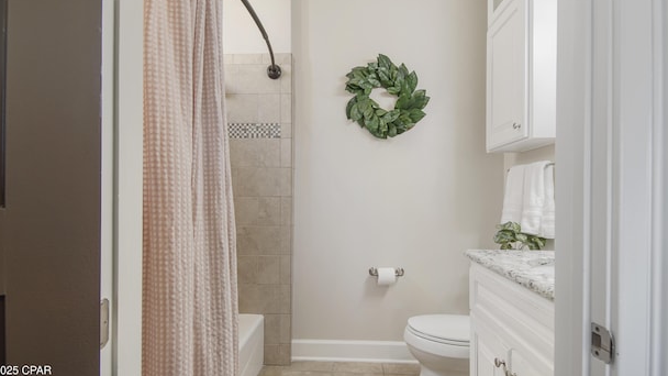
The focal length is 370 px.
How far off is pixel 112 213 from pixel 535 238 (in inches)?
70.7

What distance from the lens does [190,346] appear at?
0.79 metres

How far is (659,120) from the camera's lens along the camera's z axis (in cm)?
50

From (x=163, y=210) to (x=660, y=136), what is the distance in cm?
86

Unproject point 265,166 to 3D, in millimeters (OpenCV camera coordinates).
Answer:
(-450, -140, 2396)

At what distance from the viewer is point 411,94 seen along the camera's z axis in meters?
2.42

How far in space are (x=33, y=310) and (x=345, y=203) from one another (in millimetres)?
2117

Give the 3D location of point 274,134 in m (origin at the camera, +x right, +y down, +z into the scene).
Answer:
(-0.39, -0.35, 2.39)

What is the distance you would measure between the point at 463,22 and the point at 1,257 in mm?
2681

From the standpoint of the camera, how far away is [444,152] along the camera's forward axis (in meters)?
2.47

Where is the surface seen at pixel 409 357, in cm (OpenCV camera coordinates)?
(50, 113, 241)

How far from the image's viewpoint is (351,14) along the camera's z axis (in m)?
2.49

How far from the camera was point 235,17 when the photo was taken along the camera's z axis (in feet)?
7.89

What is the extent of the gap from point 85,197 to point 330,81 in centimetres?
219

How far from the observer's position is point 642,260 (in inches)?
19.6

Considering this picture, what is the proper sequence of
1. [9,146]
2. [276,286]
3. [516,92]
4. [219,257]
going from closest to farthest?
[9,146], [219,257], [516,92], [276,286]

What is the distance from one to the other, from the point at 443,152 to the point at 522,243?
87 cm

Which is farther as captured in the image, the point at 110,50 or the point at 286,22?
the point at 286,22

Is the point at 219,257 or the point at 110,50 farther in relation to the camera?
the point at 219,257

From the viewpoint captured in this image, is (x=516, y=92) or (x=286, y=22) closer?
(x=516, y=92)

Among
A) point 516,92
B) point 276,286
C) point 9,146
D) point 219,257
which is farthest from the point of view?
point 276,286

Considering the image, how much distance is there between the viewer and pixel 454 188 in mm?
2460

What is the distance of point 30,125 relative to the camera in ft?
1.35
